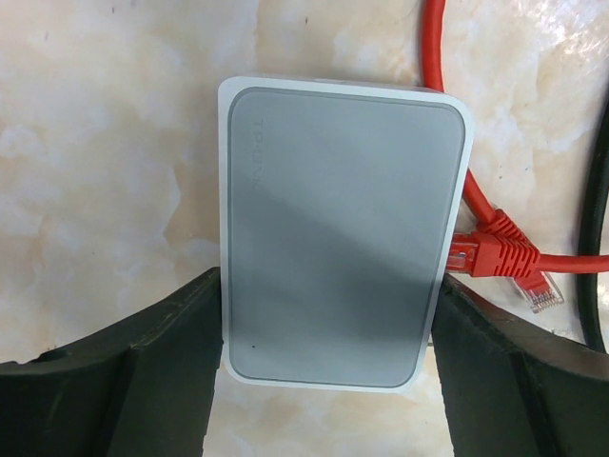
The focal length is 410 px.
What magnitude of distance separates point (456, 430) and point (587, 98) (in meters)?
0.11

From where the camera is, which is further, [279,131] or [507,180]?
[507,180]

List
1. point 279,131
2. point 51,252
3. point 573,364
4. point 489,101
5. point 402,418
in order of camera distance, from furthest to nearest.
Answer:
point 402,418, point 51,252, point 489,101, point 279,131, point 573,364

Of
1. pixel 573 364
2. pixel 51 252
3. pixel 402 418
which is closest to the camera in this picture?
pixel 573 364

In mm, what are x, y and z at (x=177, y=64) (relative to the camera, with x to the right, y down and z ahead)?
(-39, -51, 130)

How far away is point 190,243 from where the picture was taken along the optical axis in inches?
5.97

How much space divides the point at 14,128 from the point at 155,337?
98 mm

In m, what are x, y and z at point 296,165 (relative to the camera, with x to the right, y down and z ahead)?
(-0.002, -0.018, 0.115)

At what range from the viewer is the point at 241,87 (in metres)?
0.11

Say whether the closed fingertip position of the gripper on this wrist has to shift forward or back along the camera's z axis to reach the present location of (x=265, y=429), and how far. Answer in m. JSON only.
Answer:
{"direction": "forward", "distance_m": 0.034}

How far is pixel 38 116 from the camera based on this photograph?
0.447 ft

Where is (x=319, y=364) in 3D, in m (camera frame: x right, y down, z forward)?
(0.005, 0.046, 0.141)

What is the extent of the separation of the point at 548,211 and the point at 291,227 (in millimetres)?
96

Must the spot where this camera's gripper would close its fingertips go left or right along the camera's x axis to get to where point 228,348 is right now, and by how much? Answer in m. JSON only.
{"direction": "left", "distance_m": 0.034}

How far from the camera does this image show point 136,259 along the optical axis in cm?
15.4

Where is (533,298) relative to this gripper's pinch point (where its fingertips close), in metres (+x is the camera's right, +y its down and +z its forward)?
(0.078, 0.007, 0.000)

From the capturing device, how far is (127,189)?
0.14 m

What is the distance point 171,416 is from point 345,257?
6.2 cm

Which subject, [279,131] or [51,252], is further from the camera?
[51,252]

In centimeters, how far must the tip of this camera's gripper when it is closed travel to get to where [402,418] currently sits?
8.1

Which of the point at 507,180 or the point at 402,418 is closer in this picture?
the point at 507,180

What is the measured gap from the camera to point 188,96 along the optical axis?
133mm

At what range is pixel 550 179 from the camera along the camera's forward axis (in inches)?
5.55

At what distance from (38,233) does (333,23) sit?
0.12 m

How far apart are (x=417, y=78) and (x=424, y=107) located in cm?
2.8

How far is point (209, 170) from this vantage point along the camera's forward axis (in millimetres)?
142

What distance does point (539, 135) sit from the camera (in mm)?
136
